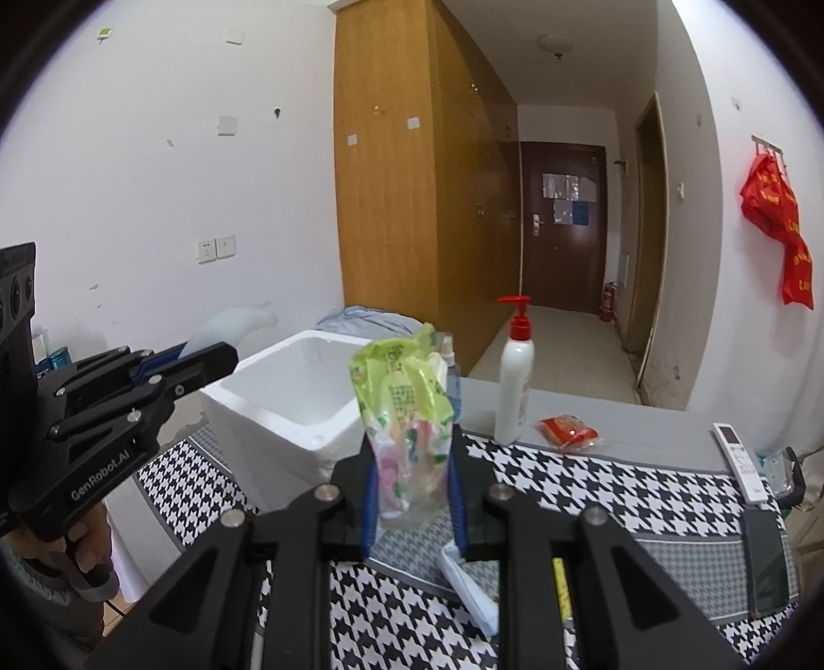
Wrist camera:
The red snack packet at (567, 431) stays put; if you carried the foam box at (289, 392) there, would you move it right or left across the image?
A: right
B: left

A

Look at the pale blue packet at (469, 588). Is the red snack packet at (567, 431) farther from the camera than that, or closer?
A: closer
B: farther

B

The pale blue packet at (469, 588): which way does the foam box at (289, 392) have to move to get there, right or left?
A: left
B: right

B

